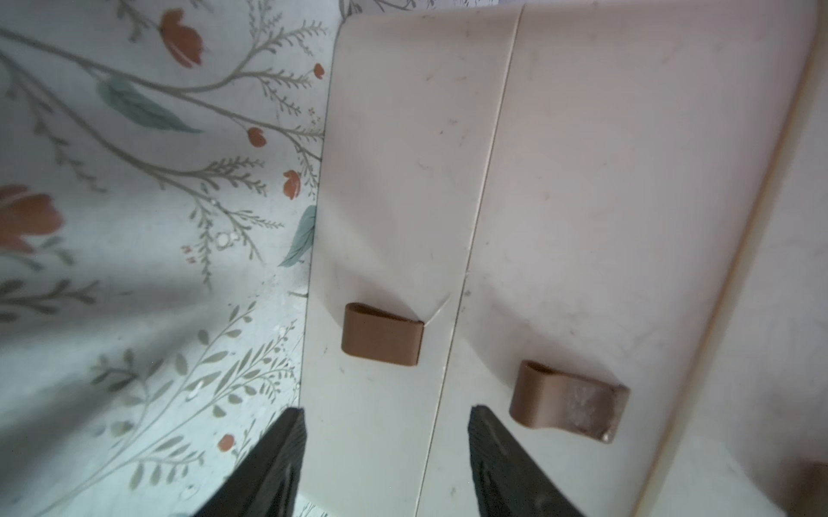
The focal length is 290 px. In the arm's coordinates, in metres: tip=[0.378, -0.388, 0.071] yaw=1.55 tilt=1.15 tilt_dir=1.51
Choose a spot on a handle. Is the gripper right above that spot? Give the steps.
Handle: at (381, 336)
Going straight down, the gripper lands at: (246, 354)
Offset right in the picture ≈ 0.030 m
Offset up in the picture ≈ 0.001 m
Picture right, in the arm's axes = (cos(yaw), sin(yaw)) = (cos(1.55), sin(1.55)) = (0.021, 1.000)
Picture up, in the arm's axes = (-sin(yaw), cos(yaw)) = (-1.000, 0.021)
Move = offset right * picture right + offset up * picture up = 0.030 * (0.021, 1.000) + 0.001 * (-1.000, 0.021) = (0.000, 0.030) m
Target = tip + move = (0.378, -0.388) + (0.000, 0.030) = (0.378, -0.358) m
Distance to move = sqrt(0.000^2 + 0.030^2) = 0.030 m
Lined up (within 0.02 m)? 0.030 >= 0.02, so no
